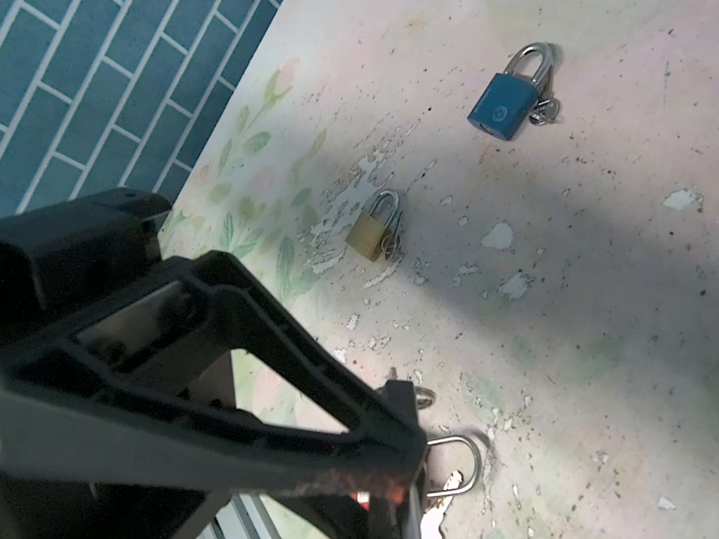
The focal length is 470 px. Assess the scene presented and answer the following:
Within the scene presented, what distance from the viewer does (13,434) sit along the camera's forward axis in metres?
0.092

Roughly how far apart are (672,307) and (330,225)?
274 mm

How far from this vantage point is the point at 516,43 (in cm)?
34.2

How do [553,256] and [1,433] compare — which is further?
[553,256]

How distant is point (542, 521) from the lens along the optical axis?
8.66 inches

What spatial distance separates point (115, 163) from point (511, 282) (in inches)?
23.38

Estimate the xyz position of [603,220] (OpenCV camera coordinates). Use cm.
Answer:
(13.5, -2.5, 25.1)

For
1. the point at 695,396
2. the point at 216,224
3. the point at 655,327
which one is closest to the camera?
the point at 695,396

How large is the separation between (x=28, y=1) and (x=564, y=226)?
62.1cm

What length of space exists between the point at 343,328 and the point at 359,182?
4.79 inches

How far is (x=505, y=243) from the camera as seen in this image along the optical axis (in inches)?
11.42

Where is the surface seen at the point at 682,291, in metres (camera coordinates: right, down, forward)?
(0.155, 0.010, 0.212)

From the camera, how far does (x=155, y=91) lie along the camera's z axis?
26.62 inches

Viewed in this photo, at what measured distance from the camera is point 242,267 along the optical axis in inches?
5.40

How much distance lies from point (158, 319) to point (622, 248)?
0.732ft

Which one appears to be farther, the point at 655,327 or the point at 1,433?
the point at 655,327

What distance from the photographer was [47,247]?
0.108m

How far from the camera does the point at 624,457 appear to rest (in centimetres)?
20.5

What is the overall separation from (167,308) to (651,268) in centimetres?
22.0

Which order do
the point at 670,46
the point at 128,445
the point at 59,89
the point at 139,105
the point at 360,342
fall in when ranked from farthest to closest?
the point at 139,105, the point at 59,89, the point at 360,342, the point at 670,46, the point at 128,445

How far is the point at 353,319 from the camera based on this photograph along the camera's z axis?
360mm

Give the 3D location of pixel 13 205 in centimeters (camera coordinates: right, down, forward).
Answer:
(-42.0, -7.0, 64.1)

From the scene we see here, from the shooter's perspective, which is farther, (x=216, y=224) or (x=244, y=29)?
(x=244, y=29)
